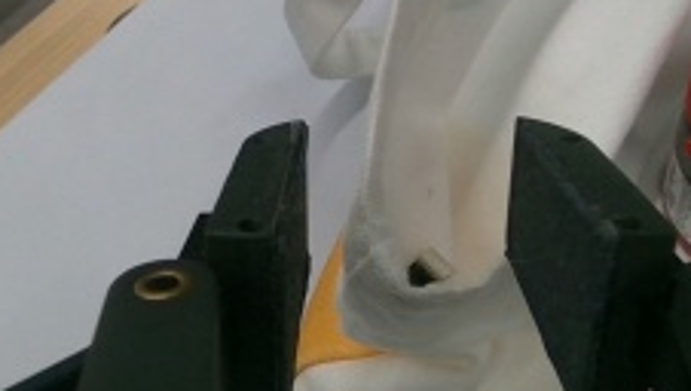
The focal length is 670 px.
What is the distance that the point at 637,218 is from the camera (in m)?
0.07

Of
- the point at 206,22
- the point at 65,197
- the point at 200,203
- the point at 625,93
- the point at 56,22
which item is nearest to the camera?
the point at 625,93

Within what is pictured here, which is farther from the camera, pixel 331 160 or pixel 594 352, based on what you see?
pixel 331 160

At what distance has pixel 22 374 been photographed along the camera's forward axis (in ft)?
0.87

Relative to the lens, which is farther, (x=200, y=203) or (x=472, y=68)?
(x=200, y=203)

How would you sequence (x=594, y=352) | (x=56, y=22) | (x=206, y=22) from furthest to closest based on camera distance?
(x=56, y=22) > (x=206, y=22) > (x=594, y=352)

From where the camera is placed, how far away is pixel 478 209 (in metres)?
0.20

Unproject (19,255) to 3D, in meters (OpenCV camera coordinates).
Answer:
(-0.146, 0.026, 0.299)

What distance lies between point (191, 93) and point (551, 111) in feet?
0.61

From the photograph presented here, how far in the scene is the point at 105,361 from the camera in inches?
2.32

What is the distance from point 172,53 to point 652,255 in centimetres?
31.2

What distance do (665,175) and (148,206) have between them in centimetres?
20.9

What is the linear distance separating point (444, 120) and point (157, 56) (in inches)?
7.71

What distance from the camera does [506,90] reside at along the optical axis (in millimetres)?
217

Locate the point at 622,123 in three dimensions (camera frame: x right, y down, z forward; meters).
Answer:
(0.082, -0.022, 0.196)

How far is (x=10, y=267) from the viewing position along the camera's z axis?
296 millimetres

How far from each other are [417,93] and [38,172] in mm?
211

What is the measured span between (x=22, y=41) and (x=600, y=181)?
0.42 meters

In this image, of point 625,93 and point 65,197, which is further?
point 65,197

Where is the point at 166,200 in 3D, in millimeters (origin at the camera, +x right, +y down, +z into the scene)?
(-79, 2, 294)

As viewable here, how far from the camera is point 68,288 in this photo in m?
0.28

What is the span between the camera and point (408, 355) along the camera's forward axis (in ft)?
0.55

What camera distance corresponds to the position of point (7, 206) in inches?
12.47
